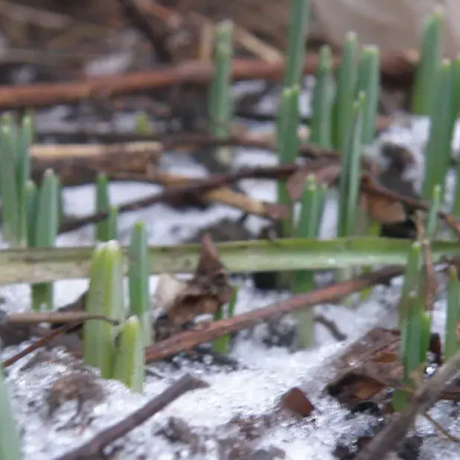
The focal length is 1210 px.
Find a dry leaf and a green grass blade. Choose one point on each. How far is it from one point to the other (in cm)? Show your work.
Dry leaf: pixel (202, 289), depth ≈ 29.4 cm
Green grass blade: pixel (78, 266), depth ≈ 30.1 cm
Difference in the image plane ≈ 3.1 cm
Depth difference = 30.1 − 29.4 = 0.7 cm
Total distance = √(difference in the image plane² + depth difference²) = √(3.1² + 0.7²) = 3.2 cm
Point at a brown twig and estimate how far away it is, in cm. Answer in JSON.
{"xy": [267, 313], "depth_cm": 29.1}
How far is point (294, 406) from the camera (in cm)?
25.5
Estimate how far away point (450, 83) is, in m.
0.31
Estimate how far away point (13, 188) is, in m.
0.33
